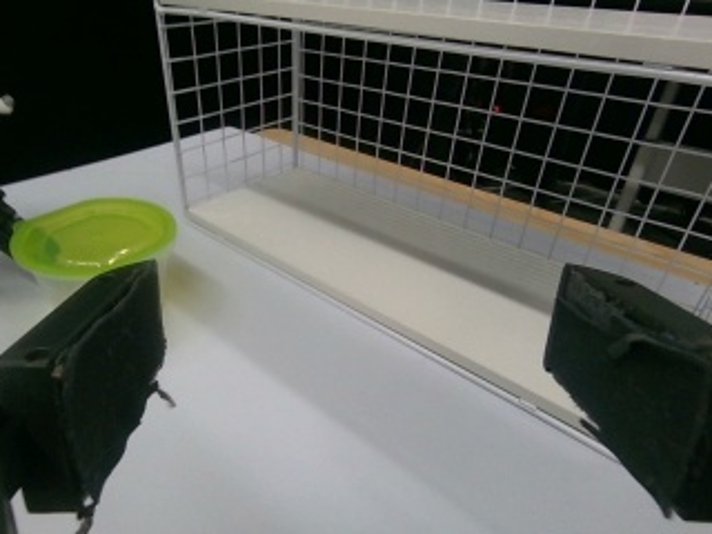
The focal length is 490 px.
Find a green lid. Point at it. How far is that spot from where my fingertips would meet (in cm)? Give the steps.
Where the fingertips would meet: pixel (344, 294), depth: about 11.2 cm
Green lid: pixel (101, 234), depth: about 36.8 cm
Forward = object depth - fingertip depth = 36.8 - 11.2 = 25.6 cm
Right of the fingertips: about -16.5 cm
Down from the fingertips: about -3.1 cm
Distance = sqrt(forward^2 + right^2 + down^2) = sqrt(25.6^2 + (-16.5)^2 + (-3.1)^2) = 30.6 cm
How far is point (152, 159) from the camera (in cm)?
61.7
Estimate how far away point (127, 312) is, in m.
0.079
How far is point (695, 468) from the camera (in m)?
0.063
